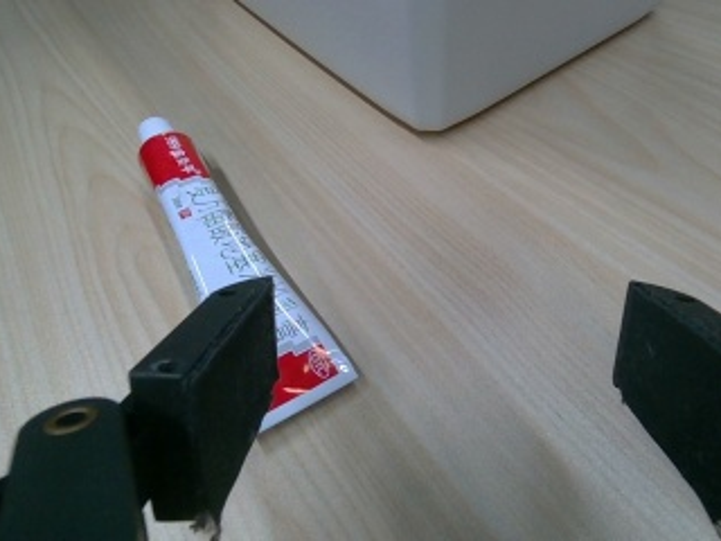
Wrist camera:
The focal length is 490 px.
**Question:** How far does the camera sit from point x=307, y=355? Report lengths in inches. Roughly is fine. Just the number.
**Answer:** 5

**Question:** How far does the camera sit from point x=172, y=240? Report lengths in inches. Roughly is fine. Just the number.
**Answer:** 7

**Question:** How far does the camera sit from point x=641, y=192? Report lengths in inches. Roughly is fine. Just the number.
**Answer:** 7

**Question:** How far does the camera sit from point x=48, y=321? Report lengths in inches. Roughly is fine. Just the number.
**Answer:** 7

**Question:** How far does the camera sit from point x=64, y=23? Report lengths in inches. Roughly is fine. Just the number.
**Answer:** 11

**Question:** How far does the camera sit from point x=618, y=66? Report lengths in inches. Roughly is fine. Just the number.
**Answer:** 8

